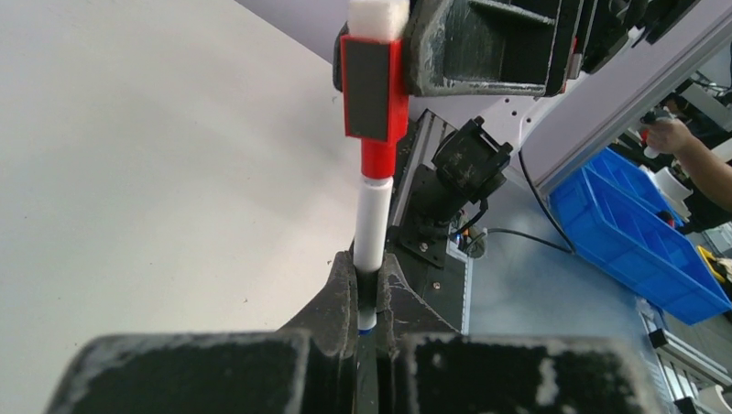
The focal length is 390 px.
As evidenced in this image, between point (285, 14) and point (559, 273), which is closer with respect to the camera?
point (559, 273)

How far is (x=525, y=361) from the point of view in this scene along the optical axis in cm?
3.3

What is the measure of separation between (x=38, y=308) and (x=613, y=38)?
426 millimetres

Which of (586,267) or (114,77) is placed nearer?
(114,77)

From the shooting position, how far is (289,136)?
53.8cm

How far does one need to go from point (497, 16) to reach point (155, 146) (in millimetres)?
390

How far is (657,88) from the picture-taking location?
66.2 cm

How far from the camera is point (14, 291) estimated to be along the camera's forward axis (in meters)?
0.274

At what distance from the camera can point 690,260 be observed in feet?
2.795

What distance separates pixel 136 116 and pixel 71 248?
0.579 ft

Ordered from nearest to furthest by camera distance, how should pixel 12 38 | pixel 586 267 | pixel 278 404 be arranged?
pixel 278 404 → pixel 12 38 → pixel 586 267

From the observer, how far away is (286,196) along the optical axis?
1.520ft

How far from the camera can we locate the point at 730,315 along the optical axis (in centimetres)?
361.3

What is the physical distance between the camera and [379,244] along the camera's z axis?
0.117m

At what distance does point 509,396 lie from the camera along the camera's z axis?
0.031 m

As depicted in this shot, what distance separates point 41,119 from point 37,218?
0.116 meters

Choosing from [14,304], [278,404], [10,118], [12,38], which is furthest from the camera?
[12,38]

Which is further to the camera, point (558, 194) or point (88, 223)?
point (558, 194)

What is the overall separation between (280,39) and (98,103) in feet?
1.221

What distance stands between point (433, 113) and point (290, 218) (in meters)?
0.496

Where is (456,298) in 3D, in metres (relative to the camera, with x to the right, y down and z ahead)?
(0.113, 0.114, 0.486)

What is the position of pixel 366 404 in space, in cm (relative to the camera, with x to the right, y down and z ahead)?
(0.0, 4.7, 9.2)

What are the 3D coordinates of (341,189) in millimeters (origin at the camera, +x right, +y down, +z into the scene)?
(-32, -23, 522)
